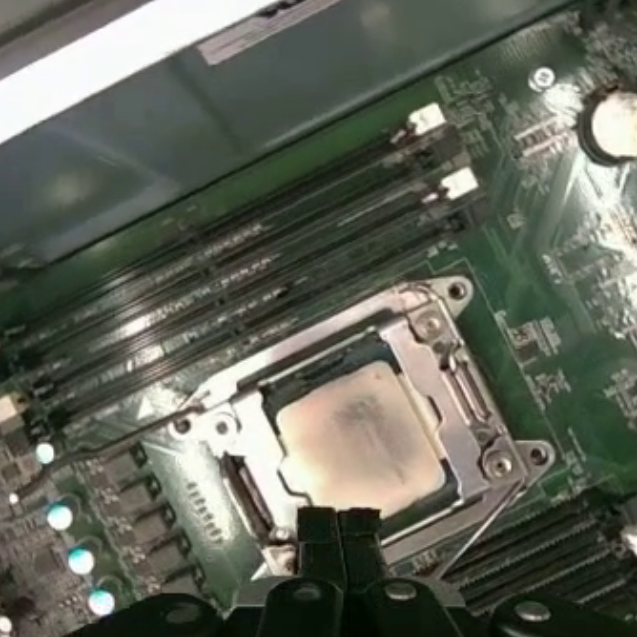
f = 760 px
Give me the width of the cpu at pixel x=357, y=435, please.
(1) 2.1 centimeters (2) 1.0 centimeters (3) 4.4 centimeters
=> 3
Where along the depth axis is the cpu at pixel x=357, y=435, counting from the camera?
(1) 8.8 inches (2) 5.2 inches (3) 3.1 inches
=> 1
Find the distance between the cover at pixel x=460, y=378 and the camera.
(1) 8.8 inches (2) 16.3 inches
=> 1
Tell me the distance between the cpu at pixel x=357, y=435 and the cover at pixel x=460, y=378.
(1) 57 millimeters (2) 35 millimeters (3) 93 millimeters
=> 2
